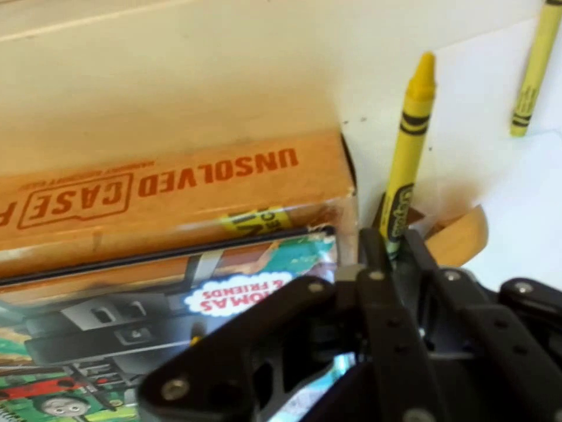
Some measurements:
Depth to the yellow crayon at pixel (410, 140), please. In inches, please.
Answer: 4.9
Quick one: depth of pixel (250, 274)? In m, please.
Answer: 0.201
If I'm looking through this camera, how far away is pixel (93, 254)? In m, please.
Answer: 0.197
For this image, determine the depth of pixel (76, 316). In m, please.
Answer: 0.212
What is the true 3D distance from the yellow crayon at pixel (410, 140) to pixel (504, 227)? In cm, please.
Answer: 19.8
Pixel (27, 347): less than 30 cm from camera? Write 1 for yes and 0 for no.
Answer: 1
